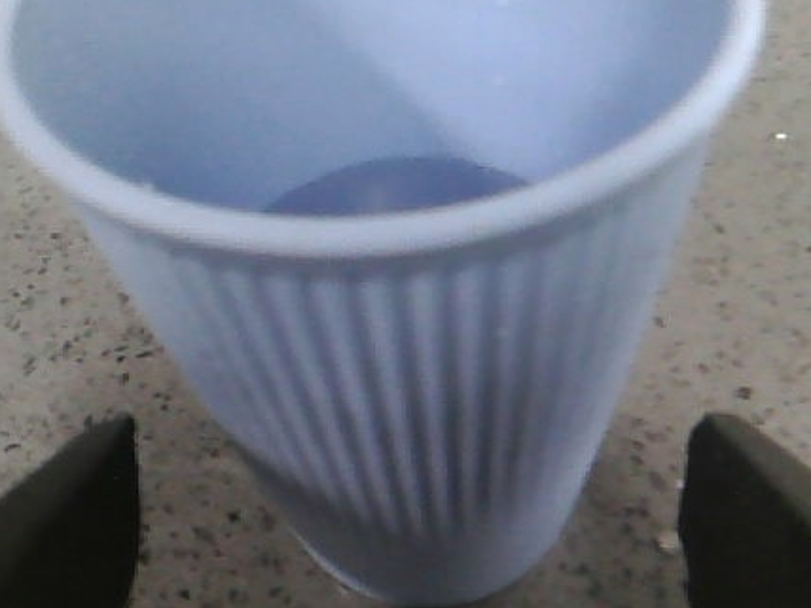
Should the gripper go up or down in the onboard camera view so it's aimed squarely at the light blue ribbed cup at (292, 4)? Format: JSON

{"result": "up"}

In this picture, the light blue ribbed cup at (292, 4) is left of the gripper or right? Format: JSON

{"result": "left"}

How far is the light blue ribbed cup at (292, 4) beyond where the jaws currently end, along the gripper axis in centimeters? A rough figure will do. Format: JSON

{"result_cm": 5}

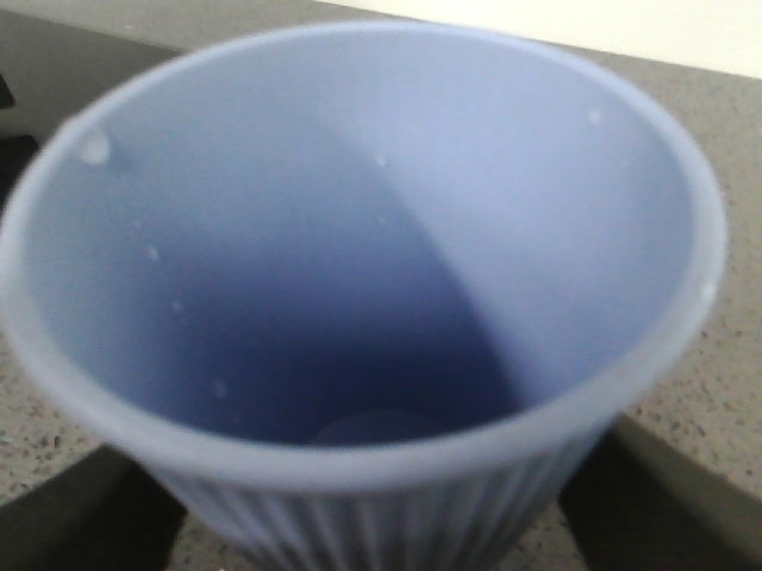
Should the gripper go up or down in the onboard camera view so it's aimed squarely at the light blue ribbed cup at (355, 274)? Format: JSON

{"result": "up"}

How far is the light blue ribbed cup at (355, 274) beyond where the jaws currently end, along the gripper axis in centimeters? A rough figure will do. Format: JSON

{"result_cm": 2}

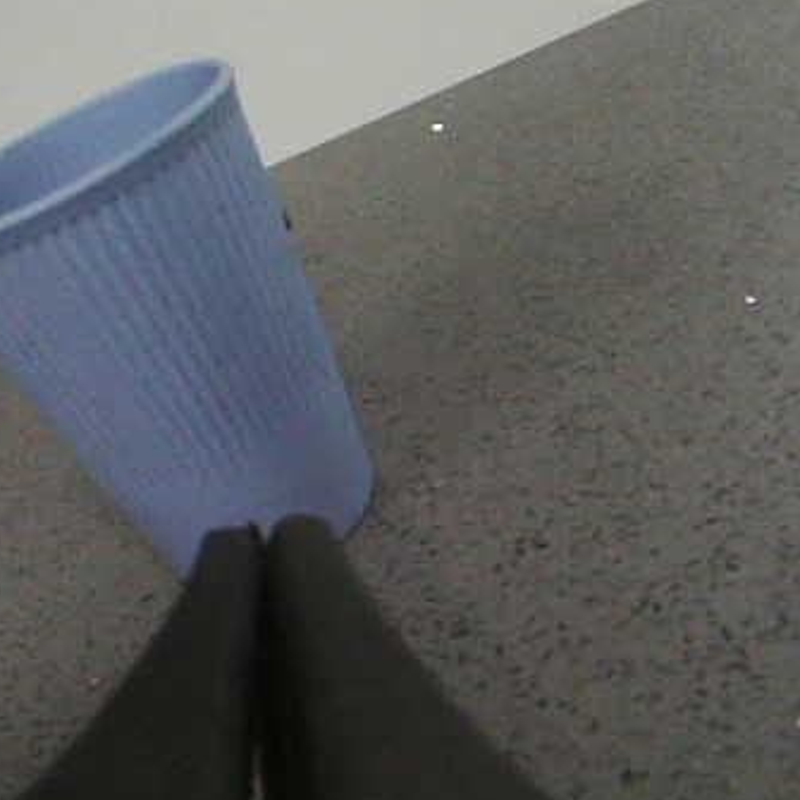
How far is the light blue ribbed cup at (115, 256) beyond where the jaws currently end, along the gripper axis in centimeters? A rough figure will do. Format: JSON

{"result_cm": 12}

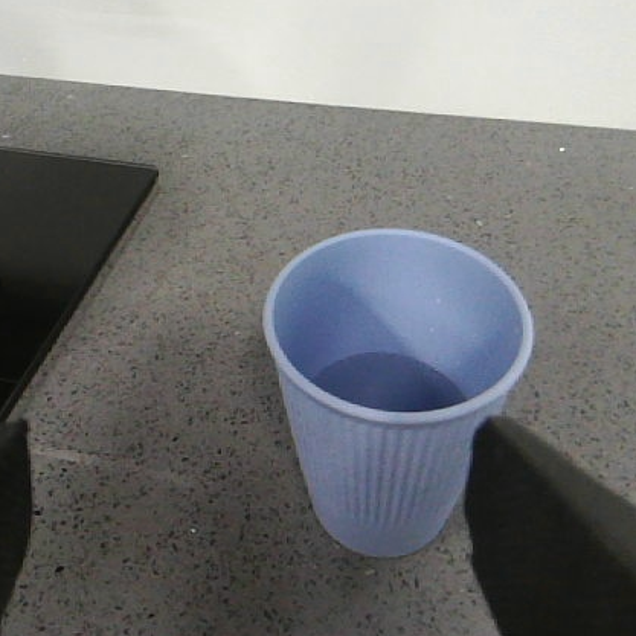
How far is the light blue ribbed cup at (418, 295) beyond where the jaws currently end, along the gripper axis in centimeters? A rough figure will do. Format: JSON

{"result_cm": 15}

